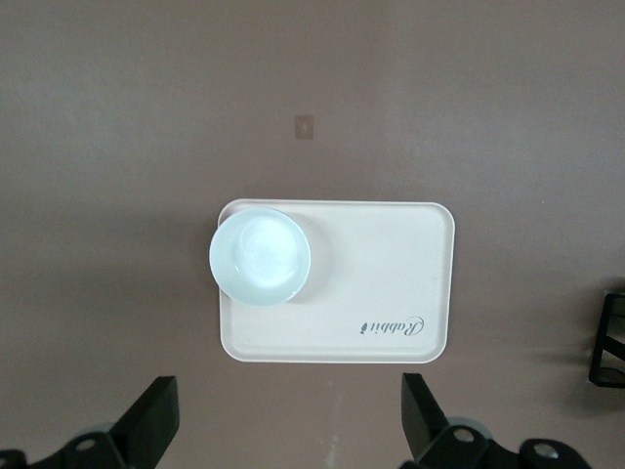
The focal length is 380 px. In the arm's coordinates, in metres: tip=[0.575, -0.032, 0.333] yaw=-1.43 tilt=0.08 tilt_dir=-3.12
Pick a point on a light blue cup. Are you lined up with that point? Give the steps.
Light blue cup: at (259, 256)
Going straight down, the gripper lands at: (309, 251)
Error right in the picture ≈ -0.065 m
Error up in the picture ≈ -0.012 m
Picture right, in the arm's axes = (cos(yaw), sin(yaw)) = (cos(-1.43), sin(-1.43)) = (0.140, -0.990)
Picture up, in the arm's axes = (-sin(yaw), cos(yaw)) = (0.990, 0.140)
Move = error right · picture right + error up · picture up = -0.065 · (0.140, -0.990) + (-0.012) · (0.990, 0.140) = (-0.021, 0.063) m
New position = tip + move = (0.575, -0.032) + (-0.021, 0.063) = (0.554, 0.031) m
Length of the move = √((-0.021)² + 0.063²) = 0.066 m
Lined up (within 0.02 m)? 0.066 ≥ 0.02, so no
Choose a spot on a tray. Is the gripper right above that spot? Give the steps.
Tray: at (372, 303)
Going straight down, the gripper lands at: (309, 251)
Error right in the picture ≈ 0.082 m
Error up in the picture ≈ -0.082 m
Picture right, in the arm's axes = (cos(yaw), sin(yaw)) = (cos(-1.43), sin(-1.43)) = (0.140, -0.990)
Picture up, in the arm's axes = (-sin(yaw), cos(yaw)) = (0.990, 0.140)
Move = error right · picture right + error up · picture up = 0.082 · (0.140, -0.990) + (-0.082) · (0.990, 0.140) = (-0.070, -0.093) m
New position = tip + move = (0.575, -0.032) + (-0.070, -0.093) = (0.505, -0.125) m
Length of the move = √((-0.070)² + (-0.093)²) = 0.116 m
Lined up (within 0.02 m)? 0.116 ≥ 0.02, so no
